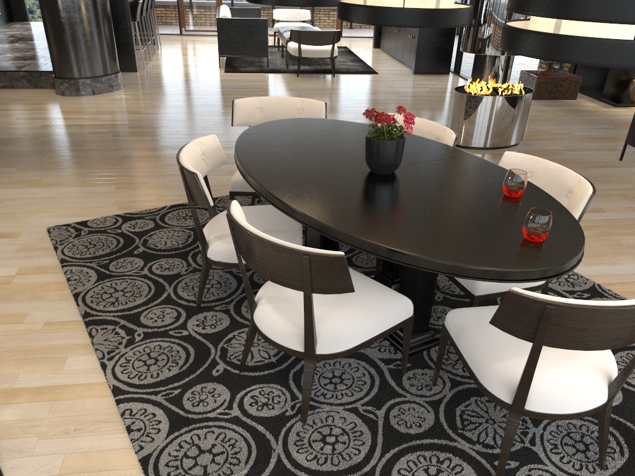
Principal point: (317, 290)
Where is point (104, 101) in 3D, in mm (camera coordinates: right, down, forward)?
(-2657, -2360, 6829)

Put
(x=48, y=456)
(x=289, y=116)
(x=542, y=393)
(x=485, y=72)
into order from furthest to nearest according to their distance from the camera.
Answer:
(x=485, y=72) > (x=289, y=116) > (x=48, y=456) > (x=542, y=393)

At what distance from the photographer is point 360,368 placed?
8.26 ft

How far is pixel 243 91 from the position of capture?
756 cm

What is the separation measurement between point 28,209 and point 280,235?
2.31 metres

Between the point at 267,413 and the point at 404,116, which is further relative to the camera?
the point at 404,116

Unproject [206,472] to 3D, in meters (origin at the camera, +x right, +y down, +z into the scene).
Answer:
(-0.40, 0.66, 1.99)

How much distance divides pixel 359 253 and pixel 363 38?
10963 millimetres

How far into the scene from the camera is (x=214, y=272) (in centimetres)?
323

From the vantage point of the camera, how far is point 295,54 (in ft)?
27.9

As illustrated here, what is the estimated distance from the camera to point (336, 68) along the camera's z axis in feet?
30.3

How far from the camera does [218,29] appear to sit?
8713 millimetres

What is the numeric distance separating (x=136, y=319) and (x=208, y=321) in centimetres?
37

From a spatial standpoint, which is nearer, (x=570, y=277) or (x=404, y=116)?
(x=404, y=116)

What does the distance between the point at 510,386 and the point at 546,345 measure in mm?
254

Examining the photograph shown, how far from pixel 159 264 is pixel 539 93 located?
647cm

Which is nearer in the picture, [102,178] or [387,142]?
[387,142]

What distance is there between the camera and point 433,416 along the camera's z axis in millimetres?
2268

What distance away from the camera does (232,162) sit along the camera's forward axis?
4997mm

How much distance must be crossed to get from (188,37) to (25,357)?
37.2 feet

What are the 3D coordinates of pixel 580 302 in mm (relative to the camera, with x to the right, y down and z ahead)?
(760, 36, 1580)

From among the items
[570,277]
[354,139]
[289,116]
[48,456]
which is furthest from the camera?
[289,116]

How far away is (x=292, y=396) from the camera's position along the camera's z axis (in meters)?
2.34
